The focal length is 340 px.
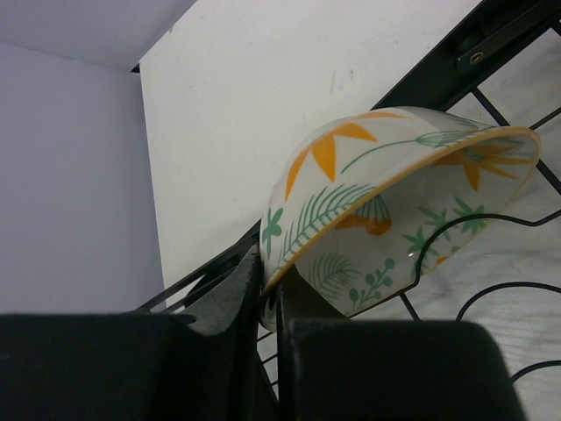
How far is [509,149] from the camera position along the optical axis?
0.124 m

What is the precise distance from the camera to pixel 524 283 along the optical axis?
0.502 feet

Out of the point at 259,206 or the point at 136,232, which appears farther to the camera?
the point at 136,232

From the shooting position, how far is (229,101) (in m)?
0.327

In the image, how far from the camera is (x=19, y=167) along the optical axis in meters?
0.392

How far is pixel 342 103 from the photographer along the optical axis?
0.237 metres

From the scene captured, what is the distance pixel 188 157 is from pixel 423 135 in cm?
32.5

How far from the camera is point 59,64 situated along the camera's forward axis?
0.436 meters

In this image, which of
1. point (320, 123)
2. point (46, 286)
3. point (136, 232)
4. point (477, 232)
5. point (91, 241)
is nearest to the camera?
point (477, 232)

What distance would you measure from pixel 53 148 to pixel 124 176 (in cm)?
8.9

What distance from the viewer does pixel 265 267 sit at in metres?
0.114

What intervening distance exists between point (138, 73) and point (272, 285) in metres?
0.509

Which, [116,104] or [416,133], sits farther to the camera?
[116,104]

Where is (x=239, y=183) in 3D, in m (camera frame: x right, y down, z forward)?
(-0.044, -0.028, 0.321)

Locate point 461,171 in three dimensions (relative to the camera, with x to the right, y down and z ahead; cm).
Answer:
(7.8, -1.9, 15.1)

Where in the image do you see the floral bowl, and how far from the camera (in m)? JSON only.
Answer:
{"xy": [394, 202], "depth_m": 0.169}

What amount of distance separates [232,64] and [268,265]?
0.266m

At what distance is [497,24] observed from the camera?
10.4 cm
